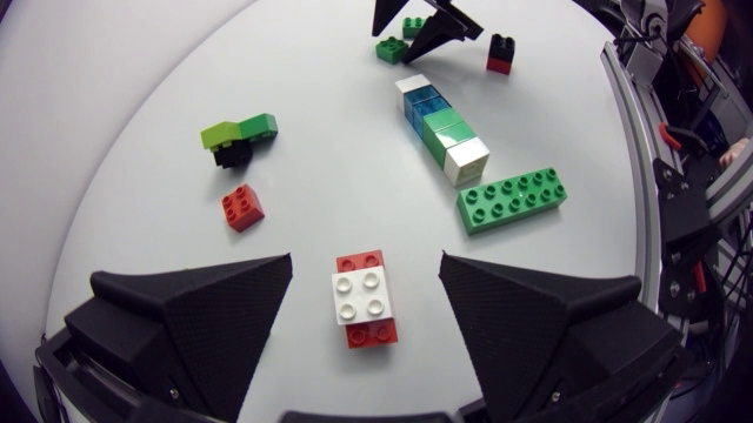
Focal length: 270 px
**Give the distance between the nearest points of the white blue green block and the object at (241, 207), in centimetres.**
15.6 cm

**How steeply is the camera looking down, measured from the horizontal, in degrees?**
65°

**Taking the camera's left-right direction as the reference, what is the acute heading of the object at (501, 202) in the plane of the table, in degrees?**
11°

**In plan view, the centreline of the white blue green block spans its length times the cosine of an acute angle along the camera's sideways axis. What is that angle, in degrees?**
67°

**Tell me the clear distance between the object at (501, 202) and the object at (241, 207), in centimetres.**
16.6 cm

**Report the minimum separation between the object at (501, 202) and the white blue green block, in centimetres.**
1.2 cm

